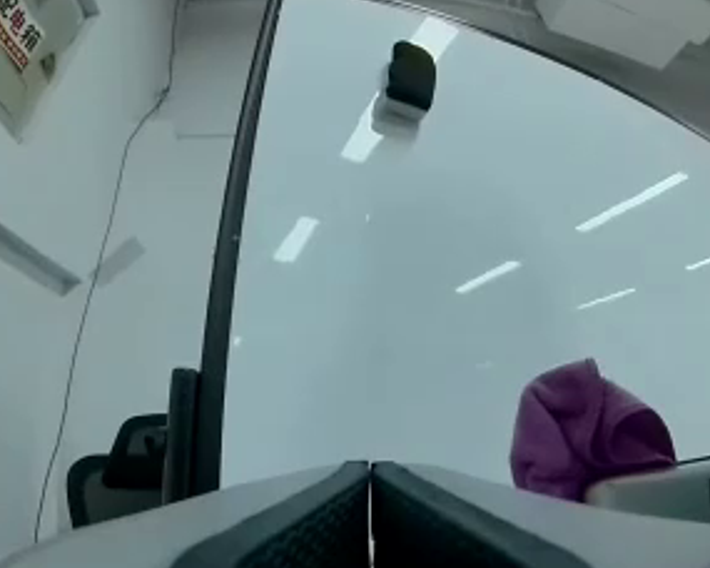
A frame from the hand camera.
> What's the depth to the surface at 691,255?
About 52.3 cm
> How far away from the viewer does the surface at 372,215 sit?
About 37.0 cm
> which one is more distant the surface at 307,130 or the surface at 673,63
The surface at 673,63
> I'd like the distance from the camera to the surface at 332,43.
About 44.5 cm
> What depth does the camera see the surface at 183,342 at?
About 109.5 cm
> What's the distance to the surface at 88,327 from the camera position?
About 103.2 cm
> Length of the straight line joining the surface at 372,215 and the surface at 332,43?
About 26.5 cm
